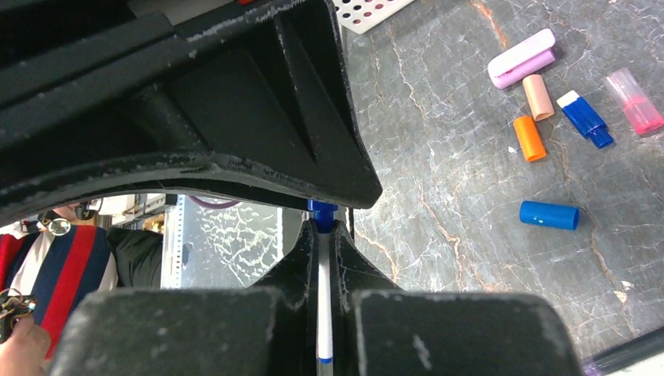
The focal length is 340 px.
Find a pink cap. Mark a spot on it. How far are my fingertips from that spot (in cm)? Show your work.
Where the fingertips would meet: at (326, 227), depth ≈ 15.0 cm
Pink cap: at (642, 113), depth ≈ 18.8 cm
Forward = object depth − fingertip depth = 18.8 − 15.0 = 3.8 cm
Right of the fingertips ≈ 17.6 cm
Down from the fingertips ≈ -5.9 cm
Total distance = √(forward² + right² + down²) = √(3.8² + 17.6² + (-5.9)²) = 18.9 cm
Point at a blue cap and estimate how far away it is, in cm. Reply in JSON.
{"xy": [538, 213], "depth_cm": 21.7}
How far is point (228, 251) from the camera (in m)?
0.54
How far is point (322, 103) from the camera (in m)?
0.11
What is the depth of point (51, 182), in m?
0.06
